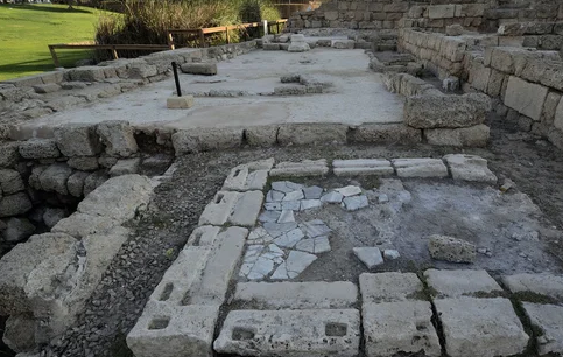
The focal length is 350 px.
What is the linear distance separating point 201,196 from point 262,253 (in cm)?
137

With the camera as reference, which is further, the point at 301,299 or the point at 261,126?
the point at 261,126

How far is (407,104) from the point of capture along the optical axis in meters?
4.65

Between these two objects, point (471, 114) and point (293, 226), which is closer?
point (293, 226)

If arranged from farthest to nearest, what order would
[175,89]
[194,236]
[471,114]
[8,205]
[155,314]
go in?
1. [175,89]
2. [8,205]
3. [471,114]
4. [194,236]
5. [155,314]

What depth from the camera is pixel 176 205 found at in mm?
3751

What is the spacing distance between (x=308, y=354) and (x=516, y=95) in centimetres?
513

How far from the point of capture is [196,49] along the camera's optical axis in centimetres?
1060

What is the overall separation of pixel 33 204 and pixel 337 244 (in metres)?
5.35

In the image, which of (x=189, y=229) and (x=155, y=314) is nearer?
(x=155, y=314)

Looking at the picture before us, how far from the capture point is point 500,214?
3.01 meters

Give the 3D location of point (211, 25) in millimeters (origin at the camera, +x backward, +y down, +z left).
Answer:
(-12589, -5489, 2466)

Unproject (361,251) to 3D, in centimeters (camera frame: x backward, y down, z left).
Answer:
(-266, 56, -63)

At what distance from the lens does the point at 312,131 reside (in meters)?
4.81

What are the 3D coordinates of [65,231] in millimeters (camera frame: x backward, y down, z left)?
(-3105, 447, 1813)

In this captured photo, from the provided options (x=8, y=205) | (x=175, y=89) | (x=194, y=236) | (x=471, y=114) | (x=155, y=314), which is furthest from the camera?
(x=175, y=89)

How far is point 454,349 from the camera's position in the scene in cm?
184

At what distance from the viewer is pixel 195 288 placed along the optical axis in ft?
7.92

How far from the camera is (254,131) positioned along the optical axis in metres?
4.91

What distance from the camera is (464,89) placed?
6.89 meters

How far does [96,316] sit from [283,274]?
1.33 metres

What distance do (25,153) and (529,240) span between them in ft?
21.6

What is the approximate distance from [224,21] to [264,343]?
521 inches
